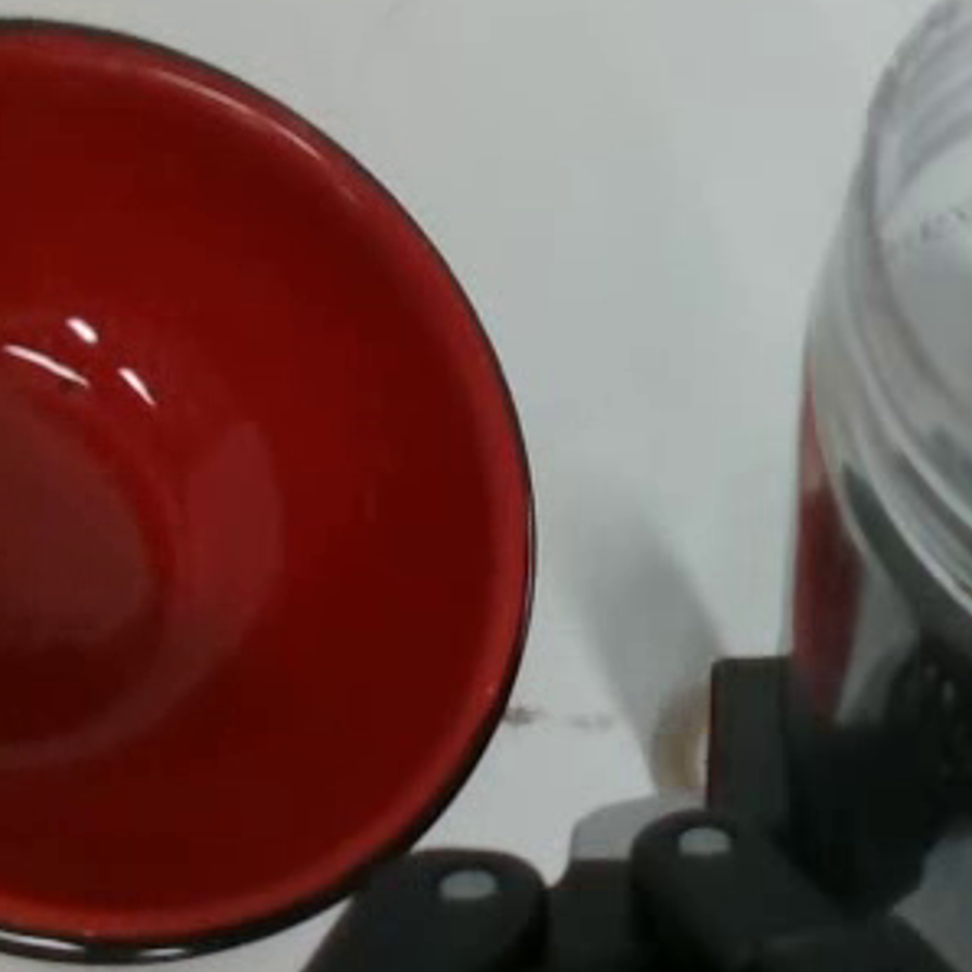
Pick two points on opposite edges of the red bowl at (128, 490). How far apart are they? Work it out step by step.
True span: about 15.4 cm
Opposite edges: (125, 40), (125, 957)
Span in the image = 957 - 40 = 917 px
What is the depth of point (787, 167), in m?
0.537
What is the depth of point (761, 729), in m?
0.173
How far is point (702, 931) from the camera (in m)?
0.131
